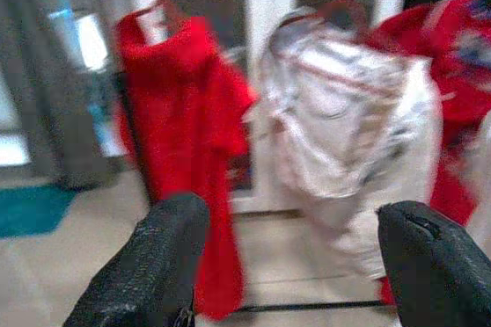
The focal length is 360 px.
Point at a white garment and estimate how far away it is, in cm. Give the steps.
Position in the image: (355, 110)
Endpoints: (276, 126), (432, 180)
Size in pixels = √((432 - 276)² + (180 - 126)²) = 165 px
Real size ≈ 28.4 cm
Distance from the camera = focal length × real size / size in pixels = 360 × 28.4 / 165 = 62.0 cm
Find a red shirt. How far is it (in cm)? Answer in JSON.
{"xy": [192, 98], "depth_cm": 54.0}
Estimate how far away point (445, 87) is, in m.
0.62
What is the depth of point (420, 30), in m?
0.62
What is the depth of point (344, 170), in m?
0.67
